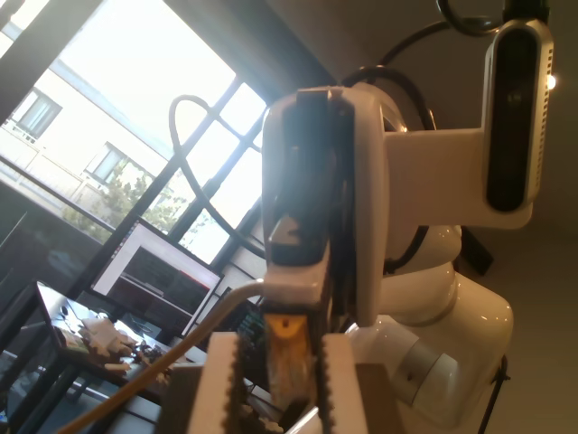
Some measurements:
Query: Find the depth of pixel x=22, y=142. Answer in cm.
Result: That's 288.0 centimeters.
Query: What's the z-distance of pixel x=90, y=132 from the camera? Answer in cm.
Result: Roughly 299.7 centimeters from the viewpoint.
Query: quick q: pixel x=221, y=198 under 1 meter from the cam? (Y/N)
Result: N
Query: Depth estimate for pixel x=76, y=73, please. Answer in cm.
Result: Roughly 285.2 centimeters from the viewpoint.
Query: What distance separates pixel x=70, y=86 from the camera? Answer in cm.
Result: The depth is 289.4 centimeters.
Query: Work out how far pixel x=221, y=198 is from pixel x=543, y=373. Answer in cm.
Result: Just about 188.7 centimeters.
